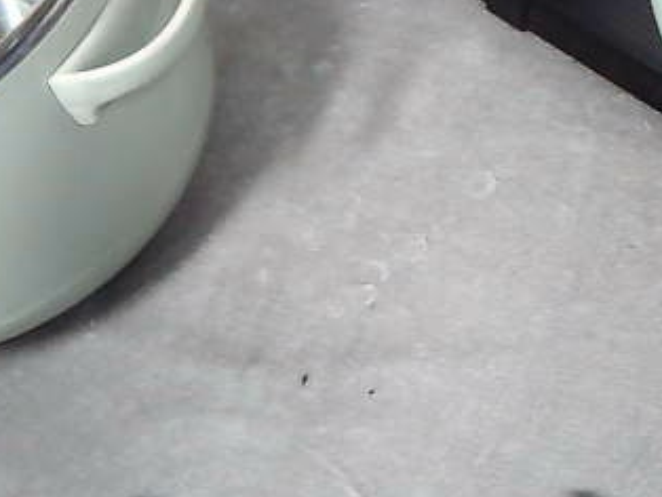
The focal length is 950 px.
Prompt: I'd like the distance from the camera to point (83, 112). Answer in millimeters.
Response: 342 millimeters.

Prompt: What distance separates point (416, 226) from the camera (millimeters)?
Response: 416 millimeters.

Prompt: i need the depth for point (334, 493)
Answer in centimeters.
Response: 35.6 centimeters.

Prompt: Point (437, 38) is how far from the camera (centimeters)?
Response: 47.2 centimeters.

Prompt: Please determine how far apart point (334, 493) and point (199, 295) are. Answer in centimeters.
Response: 11.2 centimeters.

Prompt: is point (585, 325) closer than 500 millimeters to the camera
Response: Yes.

